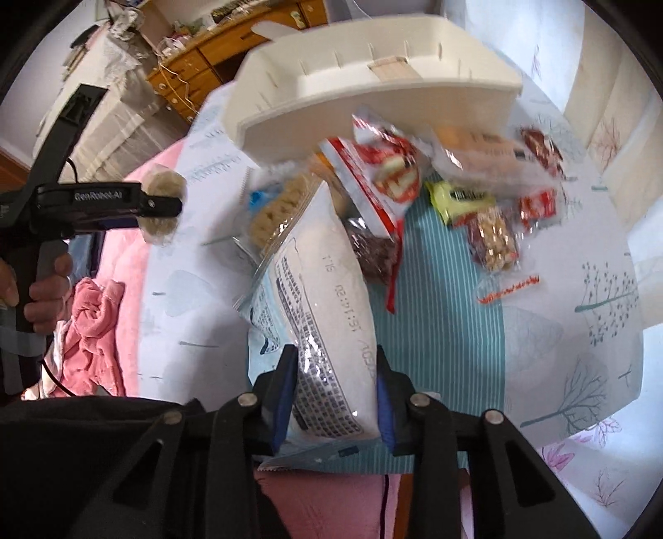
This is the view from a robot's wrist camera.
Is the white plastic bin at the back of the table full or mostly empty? Mostly empty
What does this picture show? A gripper holds a white printed pouch over a table with packaged snacks and an empty white bin, while another hand-held gripper on the left holds a round, pale item.
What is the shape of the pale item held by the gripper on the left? Round
Estimate depth: the white printed pouch at pixel 327,315. Use inches. 4.3
